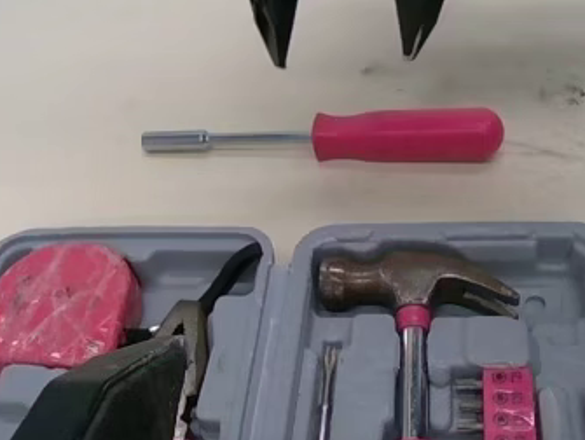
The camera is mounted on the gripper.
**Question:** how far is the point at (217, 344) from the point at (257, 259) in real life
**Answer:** Roughly 4.0cm.

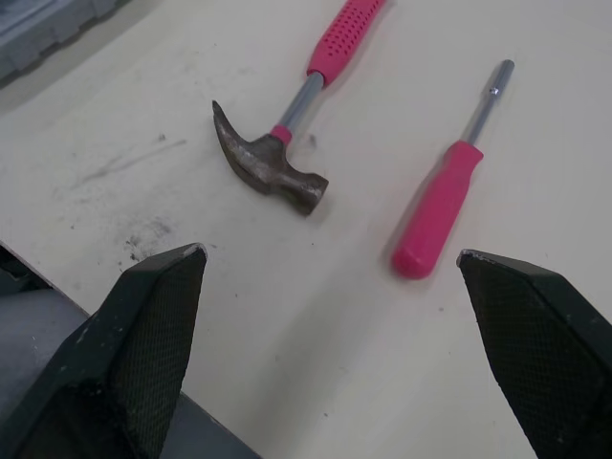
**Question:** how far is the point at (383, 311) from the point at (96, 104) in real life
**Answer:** Roughly 17.9cm.

